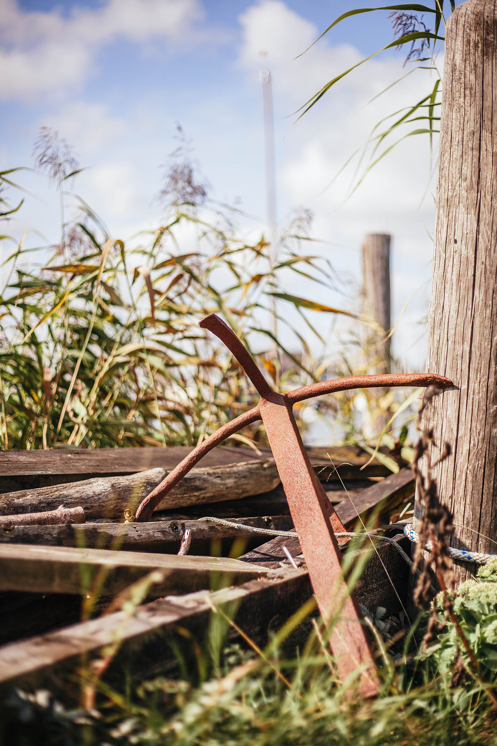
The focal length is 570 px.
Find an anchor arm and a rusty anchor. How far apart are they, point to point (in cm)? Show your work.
Anchor arm: pixel (191, 462), depth ≈ 118.5 cm
Rusty anchor: pixel (302, 496), depth ≈ 101.2 cm
Difference across the image ≈ 21.6 cm
Depth difference = 118.5 - 101.2 = 17.3 cm
Distance = √(difference across the image² + depth difference²) = √(21.6² + 17.3²) = 27.7 cm
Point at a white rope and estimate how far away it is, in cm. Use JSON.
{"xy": [294, 533], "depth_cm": 118.8}
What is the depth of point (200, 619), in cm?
79.5
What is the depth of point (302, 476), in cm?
102.7
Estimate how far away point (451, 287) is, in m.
1.17
